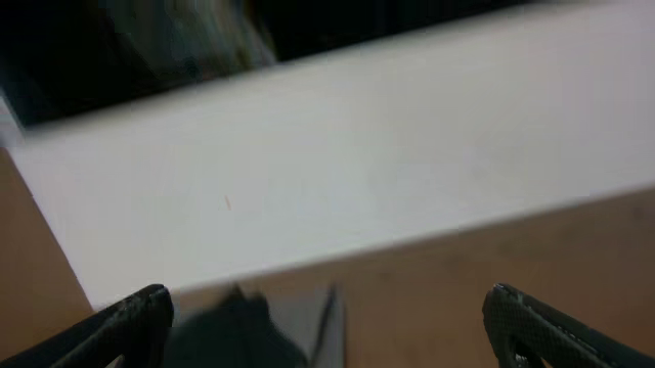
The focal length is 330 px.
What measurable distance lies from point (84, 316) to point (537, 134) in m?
0.971

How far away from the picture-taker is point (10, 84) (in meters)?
0.593

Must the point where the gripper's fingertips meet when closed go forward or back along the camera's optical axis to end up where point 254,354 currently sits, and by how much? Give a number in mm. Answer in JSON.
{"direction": "forward", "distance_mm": 282}

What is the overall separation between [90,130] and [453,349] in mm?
680

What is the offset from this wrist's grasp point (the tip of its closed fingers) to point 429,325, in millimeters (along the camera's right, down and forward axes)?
(134, 156, 350)

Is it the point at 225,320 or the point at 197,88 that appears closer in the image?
the point at 225,320

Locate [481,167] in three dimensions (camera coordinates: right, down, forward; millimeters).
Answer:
(285, -33, 624)

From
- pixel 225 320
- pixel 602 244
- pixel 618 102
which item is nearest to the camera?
pixel 225 320

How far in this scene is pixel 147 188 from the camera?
619 millimetres

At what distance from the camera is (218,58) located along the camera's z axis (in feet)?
1.942

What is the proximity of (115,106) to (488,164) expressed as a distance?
69.6 cm

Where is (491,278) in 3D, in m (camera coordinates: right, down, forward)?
(0.247, 0.144, 0.506)

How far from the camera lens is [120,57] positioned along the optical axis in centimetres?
59.9

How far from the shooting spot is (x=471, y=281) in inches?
20.02

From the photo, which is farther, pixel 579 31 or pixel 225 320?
pixel 579 31

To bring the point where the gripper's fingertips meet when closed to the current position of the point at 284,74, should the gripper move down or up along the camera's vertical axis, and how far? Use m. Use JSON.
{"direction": "up", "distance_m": 0.222}

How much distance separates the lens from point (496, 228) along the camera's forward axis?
0.636m

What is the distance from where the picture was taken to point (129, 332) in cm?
7.6

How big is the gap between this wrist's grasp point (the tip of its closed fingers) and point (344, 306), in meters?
0.458

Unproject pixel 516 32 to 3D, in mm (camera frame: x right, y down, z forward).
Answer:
(316, -258, 558)

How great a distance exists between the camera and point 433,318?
1.493ft

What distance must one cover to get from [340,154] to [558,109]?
0.405m

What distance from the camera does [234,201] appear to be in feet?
2.054

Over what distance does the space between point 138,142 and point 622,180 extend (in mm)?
921

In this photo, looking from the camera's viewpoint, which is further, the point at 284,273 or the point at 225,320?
the point at 284,273

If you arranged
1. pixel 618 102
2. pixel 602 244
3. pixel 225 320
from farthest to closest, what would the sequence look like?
1. pixel 618 102
2. pixel 602 244
3. pixel 225 320

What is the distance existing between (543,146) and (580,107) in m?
0.091
